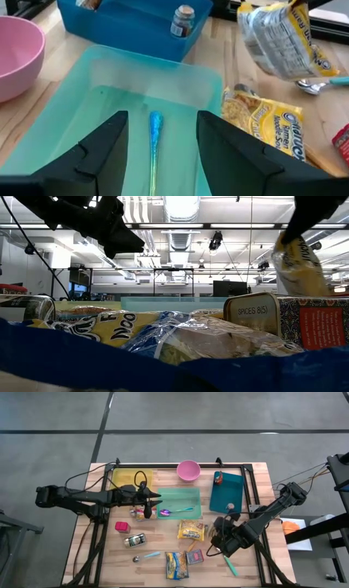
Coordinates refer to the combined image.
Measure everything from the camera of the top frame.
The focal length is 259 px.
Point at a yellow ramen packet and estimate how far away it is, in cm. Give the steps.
Position in the image: (279, 37)
Edge pixels: (250, 55), (310, 30)
Apparent span = √((310 − 250)² + (55 − 30)²) = 65 px
Physical span ≈ 8.7 cm
Depth = focal length × physical span ÷ apparent span = 259 × 8.7 ÷ 65 = 34.7 cm
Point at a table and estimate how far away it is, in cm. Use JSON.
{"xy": [222, 57], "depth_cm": 48.8}
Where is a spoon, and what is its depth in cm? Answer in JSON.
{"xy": [154, 139], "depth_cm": 32.6}
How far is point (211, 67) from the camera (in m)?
0.462
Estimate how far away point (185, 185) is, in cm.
29.0
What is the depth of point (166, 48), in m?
0.410
